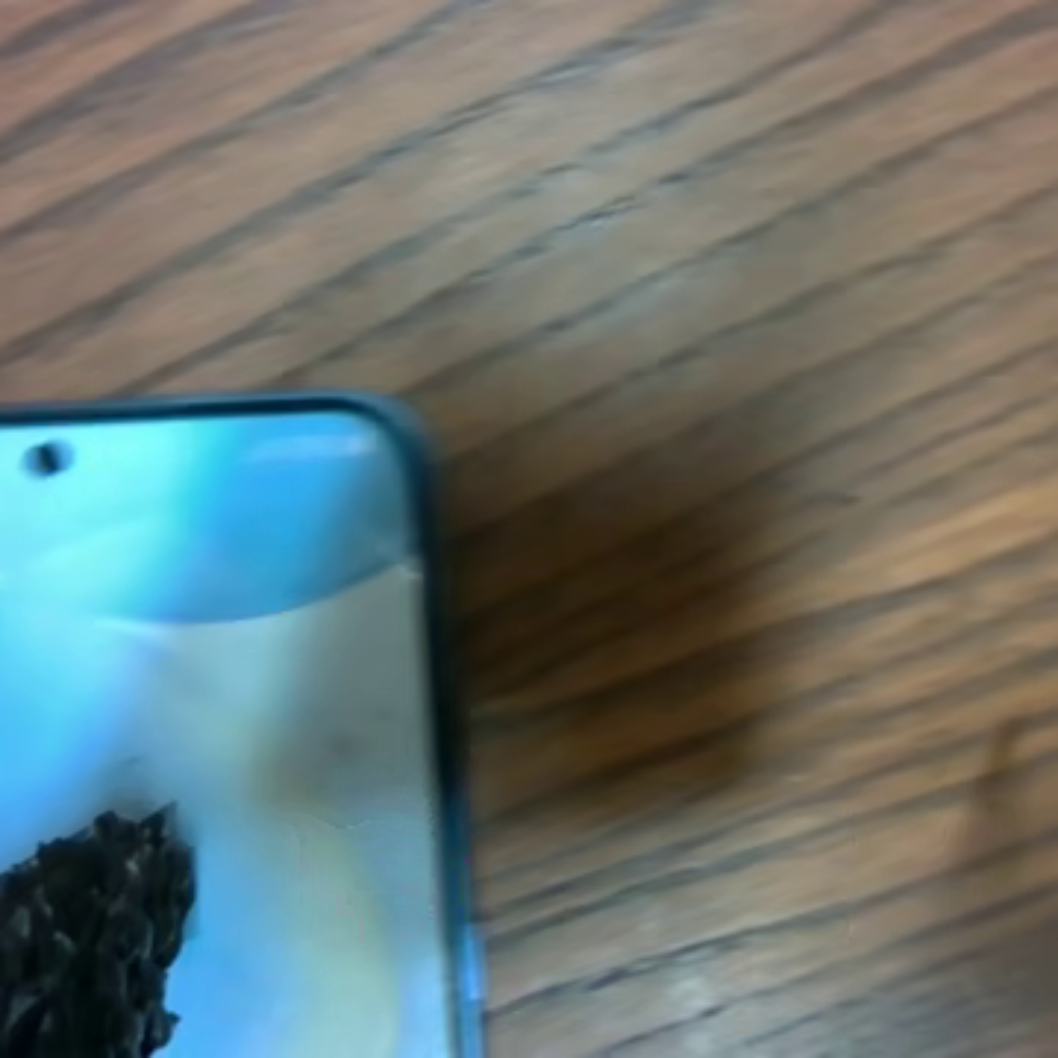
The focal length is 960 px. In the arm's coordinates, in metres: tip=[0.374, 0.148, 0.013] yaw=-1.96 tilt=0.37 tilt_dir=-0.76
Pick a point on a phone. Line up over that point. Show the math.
Phone: at (80, 612)
Going straight down, the gripper lands at: (625, 799)
Gap right in the image ~ -0.061 m
Gap up in the image ~ 0.023 m
Image right, in the arm's axes = (cos(yaw), sin(yaw)) = (cos(-1.96), sin(-1.96)) = (-0.379, -0.925)
Image up, in the arm's axes = (-sin(yaw), cos(yaw)) = (0.925, -0.379)
Move = gap right * image right + gap up * image up = -0.061 * (-0.379, -0.925) + 0.023 * (0.925, -0.379) = (0.044, 0.048) m
Goal = tip + move = (0.374, 0.148) + (0.044, 0.048) = (0.418, 0.196) m
Distance to move = sqrt(0.044**2 + 0.048**2) = 0.065 m
Lined up already (within 0.02 m)? 0.065 >= 0.02, so no
